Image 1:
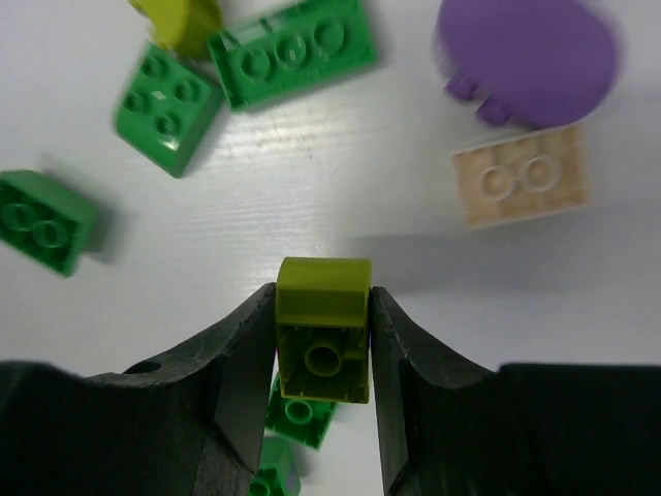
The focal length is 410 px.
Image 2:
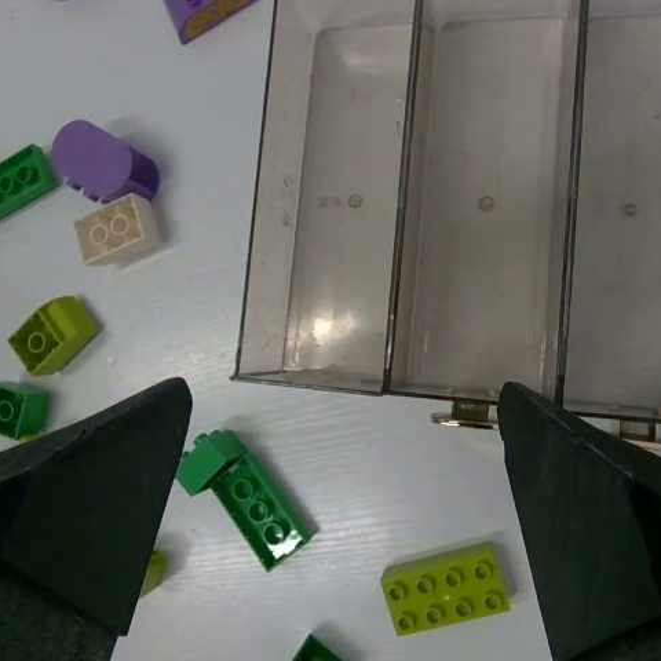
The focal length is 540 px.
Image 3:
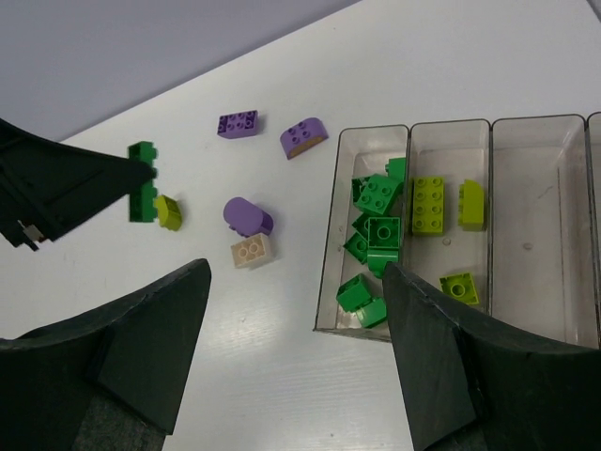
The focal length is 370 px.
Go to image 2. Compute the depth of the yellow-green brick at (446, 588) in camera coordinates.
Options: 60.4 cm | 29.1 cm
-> 29.1 cm
